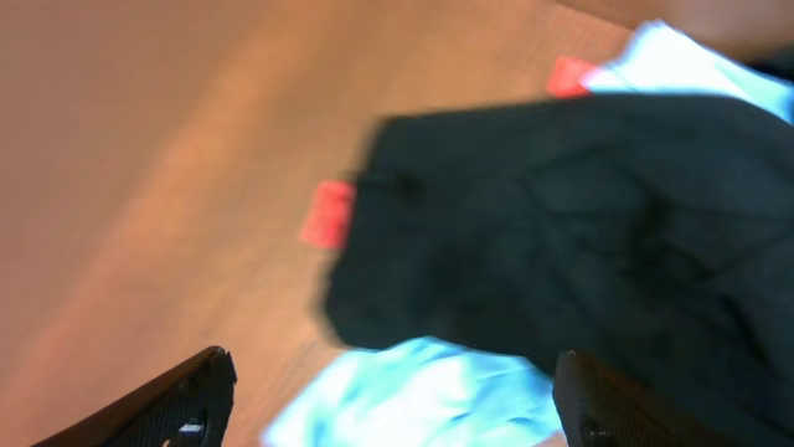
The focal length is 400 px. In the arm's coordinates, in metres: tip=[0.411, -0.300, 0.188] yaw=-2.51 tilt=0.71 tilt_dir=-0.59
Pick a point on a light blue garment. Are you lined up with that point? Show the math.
Light blue garment: at (434, 392)
Going straight down, the gripper lands at: (469, 338)
Error right in the picture ~ -0.022 m
Error up in the picture ~ -0.032 m
Picture right, in the arm's axes = (cos(yaw), sin(yaw)) = (cos(-2.51), sin(-2.51)) = (-0.807, -0.590)
Picture up, in the arm's axes = (-sin(yaw), cos(yaw)) = (0.590, -0.807)
Move = error right * picture right + error up * picture up = -0.022 * (-0.807, -0.590) + (-0.032) * (0.590, -0.807) = (-0.001, 0.039) m
New position = tip + move = (0.411, -0.300) + (-0.001, 0.039) = (0.410, -0.261) m
Distance to move = sqrt((-0.001)**2 + 0.039**2) = 0.039 m
Lined up (within 0.02 m)? 0.039 >= 0.02, so no
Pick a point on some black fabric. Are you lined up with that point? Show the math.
Black fabric: at (572, 224)
Going straight down, the gripper lands at: (469, 338)
Error right in the picture ~ 0.063 m
Error up in the picture ~ 0.066 m
Picture right, in the arm's axes = (cos(yaw), sin(yaw)) = (cos(-2.51), sin(-2.51)) = (-0.807, -0.590)
Picture up, in the arm's axes = (-sin(yaw), cos(yaw)) = (0.590, -0.807)
Move = error right * picture right + error up * picture up = 0.063 * (-0.807, -0.590) + 0.066 * (0.590, -0.807) = (-0.012, -0.090) m
New position = tip + move = (0.411, -0.300) + (-0.012, -0.090) = (0.399, -0.390) m
Distance to move = sqrt((-0.012)**2 + (-0.090)**2) = 0.091 m
Lined up (within 0.02 m)? 0.091 >= 0.02, so no
